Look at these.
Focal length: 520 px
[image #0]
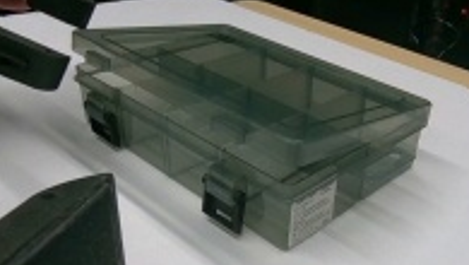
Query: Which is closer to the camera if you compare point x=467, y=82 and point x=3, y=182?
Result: point x=3, y=182
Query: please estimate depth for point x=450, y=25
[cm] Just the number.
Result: 196.4
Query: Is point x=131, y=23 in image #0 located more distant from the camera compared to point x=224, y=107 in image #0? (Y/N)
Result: Y
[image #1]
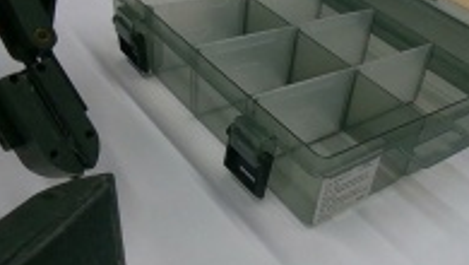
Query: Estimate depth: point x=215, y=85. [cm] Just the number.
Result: 25.4
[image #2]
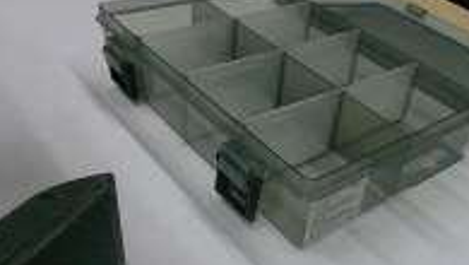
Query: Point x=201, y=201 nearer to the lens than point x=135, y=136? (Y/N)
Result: Y
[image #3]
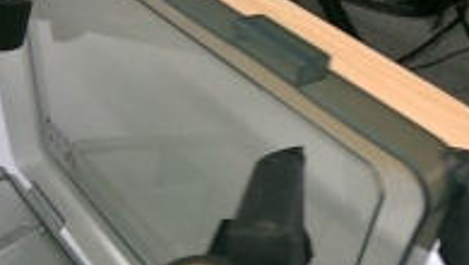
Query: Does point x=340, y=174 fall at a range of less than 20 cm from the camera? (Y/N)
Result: Y
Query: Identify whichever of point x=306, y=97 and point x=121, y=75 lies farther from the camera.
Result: point x=121, y=75
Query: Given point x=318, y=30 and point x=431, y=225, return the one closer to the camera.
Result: point x=431, y=225
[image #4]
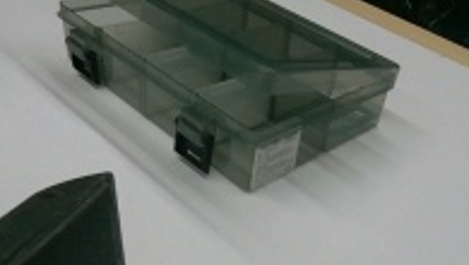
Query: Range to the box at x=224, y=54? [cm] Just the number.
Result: 30.2
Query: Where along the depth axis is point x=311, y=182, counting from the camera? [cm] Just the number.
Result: 30.3
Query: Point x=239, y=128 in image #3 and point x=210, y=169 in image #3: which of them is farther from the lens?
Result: point x=210, y=169 in image #3
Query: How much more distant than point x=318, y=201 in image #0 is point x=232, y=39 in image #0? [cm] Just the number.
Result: 16.8
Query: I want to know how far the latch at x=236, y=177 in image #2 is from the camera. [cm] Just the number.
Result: 23.3
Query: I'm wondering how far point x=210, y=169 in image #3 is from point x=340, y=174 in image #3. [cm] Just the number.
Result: 7.2
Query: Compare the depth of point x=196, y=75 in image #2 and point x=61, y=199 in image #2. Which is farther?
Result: point x=196, y=75 in image #2
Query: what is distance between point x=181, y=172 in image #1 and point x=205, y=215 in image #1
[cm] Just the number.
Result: 3.0
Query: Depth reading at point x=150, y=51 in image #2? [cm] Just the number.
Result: 28.6
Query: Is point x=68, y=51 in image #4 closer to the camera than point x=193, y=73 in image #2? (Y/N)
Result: N
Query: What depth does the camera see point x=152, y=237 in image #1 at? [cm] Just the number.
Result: 22.2
